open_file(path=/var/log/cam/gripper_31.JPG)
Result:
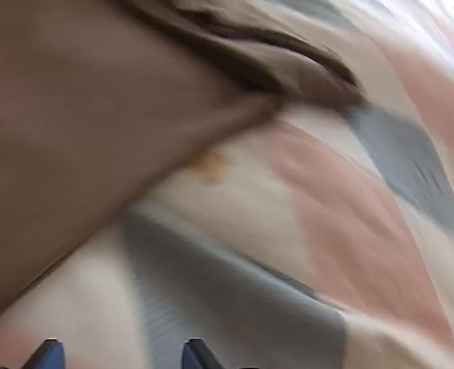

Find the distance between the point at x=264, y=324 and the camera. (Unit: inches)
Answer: about 8.8 inches
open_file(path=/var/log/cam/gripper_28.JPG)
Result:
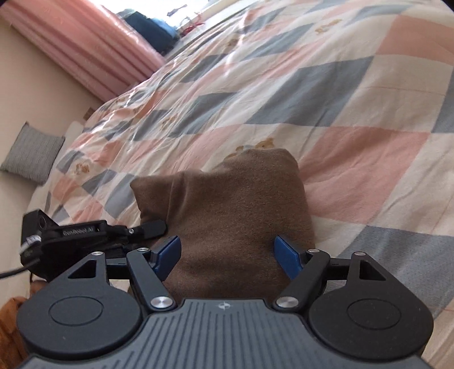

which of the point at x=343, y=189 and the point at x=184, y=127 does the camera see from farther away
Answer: the point at x=184, y=127
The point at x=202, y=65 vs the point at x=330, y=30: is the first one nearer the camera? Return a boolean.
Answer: false
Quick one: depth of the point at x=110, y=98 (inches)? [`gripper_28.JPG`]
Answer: about 62.7 inches
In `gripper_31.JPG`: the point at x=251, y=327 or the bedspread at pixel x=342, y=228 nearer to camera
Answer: the point at x=251, y=327
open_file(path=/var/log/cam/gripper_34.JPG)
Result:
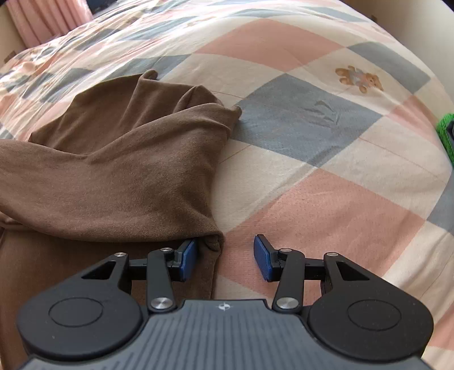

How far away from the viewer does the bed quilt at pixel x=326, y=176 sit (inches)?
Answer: about 7.2 inches
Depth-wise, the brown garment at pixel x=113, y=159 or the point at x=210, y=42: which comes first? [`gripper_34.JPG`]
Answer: the brown garment at pixel x=113, y=159
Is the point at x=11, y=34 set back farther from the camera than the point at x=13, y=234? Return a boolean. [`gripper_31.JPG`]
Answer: true
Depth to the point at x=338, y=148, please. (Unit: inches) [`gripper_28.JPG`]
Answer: about 8.8 inches
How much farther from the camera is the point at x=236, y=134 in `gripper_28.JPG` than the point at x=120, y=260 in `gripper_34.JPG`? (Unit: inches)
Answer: 9.8 inches
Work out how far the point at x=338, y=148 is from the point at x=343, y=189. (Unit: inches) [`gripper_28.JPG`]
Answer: about 2.5 inches
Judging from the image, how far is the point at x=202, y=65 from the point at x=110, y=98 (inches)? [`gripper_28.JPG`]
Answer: about 57.3 inches
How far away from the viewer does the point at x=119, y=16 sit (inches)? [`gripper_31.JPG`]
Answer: about 12.4 inches
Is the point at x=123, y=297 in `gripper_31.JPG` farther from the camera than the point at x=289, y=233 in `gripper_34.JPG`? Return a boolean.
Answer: true
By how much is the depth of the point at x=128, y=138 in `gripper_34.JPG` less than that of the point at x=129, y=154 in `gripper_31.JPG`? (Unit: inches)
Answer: 1.4 inches
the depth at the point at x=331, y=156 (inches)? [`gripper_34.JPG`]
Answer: about 7.6 inches
